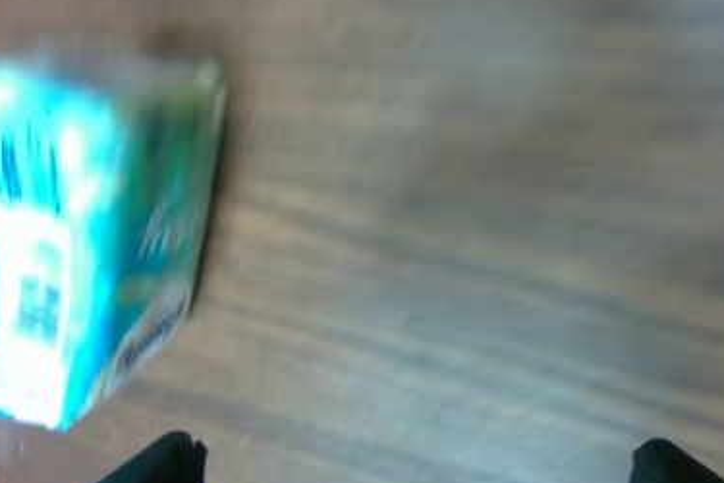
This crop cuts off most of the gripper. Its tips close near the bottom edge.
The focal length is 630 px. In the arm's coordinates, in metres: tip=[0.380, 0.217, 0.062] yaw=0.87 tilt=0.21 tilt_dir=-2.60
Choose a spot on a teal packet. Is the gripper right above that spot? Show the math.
Teal packet: at (99, 122)
Going straight down, the gripper lands at: (489, 288)
Error right in the picture ≈ -0.065 m
Error up in the picture ≈ 0.046 m
Picture right, in the arm's axes = (cos(yaw), sin(yaw)) = (cos(0.87), sin(0.87)) = (0.645, 0.764)
Picture up, in the arm's axes = (-sin(yaw), cos(yaw)) = (-0.764, 0.645)
Move = error right · picture right + error up · picture up = -0.065 · (0.645, 0.764) + 0.046 · (-0.764, 0.645) = (-0.077, -0.020) m
Goal = tip + move = (0.380, 0.217) + (-0.077, -0.020) = (0.303, 0.197) m
Length of the move = √((-0.077)² + (-0.020)²) = 0.080 m
Lined up (within 0.02 m)? 0.080 ≥ 0.02, so no
